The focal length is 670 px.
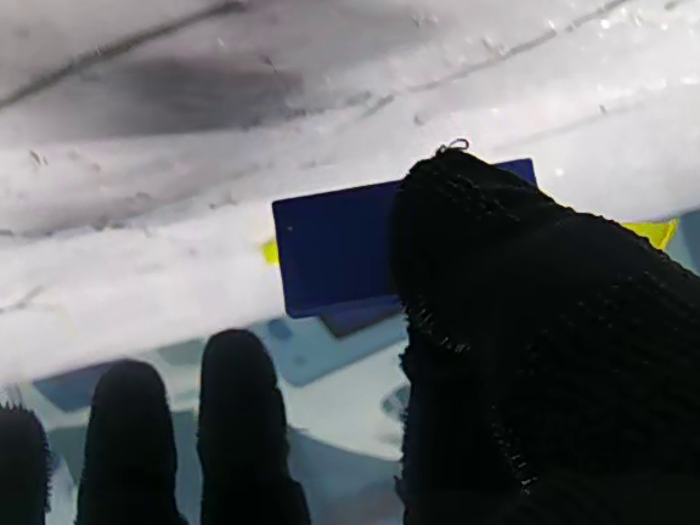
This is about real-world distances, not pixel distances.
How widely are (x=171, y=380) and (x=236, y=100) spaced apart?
21.45 inches

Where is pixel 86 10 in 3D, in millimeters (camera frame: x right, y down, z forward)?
(-28, -26, 70)

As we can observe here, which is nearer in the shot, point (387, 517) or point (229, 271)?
point (229, 271)

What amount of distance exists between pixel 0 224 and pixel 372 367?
594 mm

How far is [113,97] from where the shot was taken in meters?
0.091

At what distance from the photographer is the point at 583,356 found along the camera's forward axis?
0.216 feet

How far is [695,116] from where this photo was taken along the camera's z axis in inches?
9.07

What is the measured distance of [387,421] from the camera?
0.683 m

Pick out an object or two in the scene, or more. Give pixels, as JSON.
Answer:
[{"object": "blue domino", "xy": [334, 248]}]

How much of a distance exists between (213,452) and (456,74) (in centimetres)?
8.7

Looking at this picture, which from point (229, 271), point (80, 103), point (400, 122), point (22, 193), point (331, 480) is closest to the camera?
point (80, 103)

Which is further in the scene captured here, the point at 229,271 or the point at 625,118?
the point at 229,271

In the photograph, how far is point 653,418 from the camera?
0.059m

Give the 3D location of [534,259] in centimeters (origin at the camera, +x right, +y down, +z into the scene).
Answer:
(2.1, 0.0, 7.8)

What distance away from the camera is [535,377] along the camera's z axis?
6.8cm

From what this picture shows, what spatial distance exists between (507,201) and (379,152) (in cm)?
7.2

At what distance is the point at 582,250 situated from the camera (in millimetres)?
76

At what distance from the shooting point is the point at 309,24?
3.51 inches
